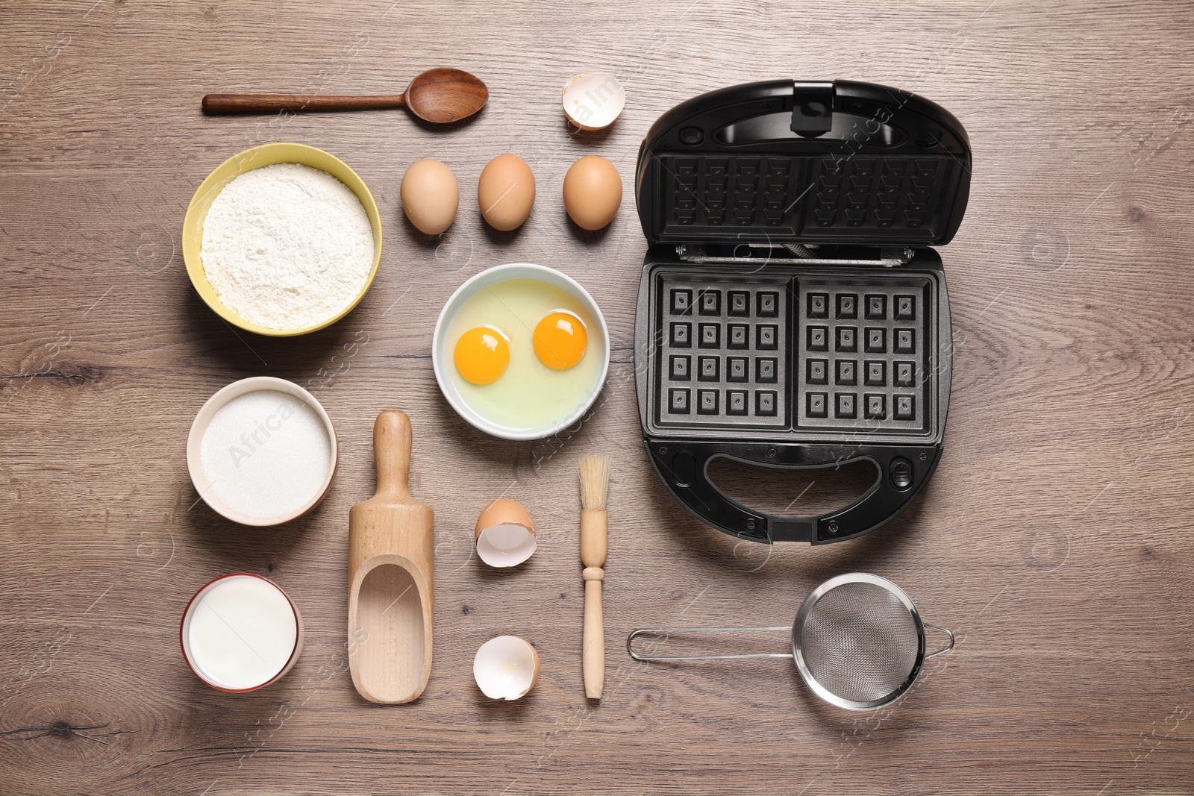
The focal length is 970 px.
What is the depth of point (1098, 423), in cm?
72.1
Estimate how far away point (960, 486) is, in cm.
71.7
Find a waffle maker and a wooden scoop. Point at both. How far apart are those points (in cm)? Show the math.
Waffle maker: pixel (797, 292), depth ≈ 70.2 cm
Wooden scoop: pixel (389, 577), depth ≈ 69.6 cm
Offset across the image ≈ 35.9 cm
Depth offset = 70.2 - 69.6 = 0.6 cm
Straight-line distance = sqrt(offset across the image^2 + depth offset^2) = sqrt(35.9^2 + 0.6^2) = 35.9 cm
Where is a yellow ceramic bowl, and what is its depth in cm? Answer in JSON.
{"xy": [236, 172], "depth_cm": 70.7}
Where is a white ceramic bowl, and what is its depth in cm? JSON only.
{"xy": [447, 351], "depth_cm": 71.3}
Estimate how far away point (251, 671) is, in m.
0.680
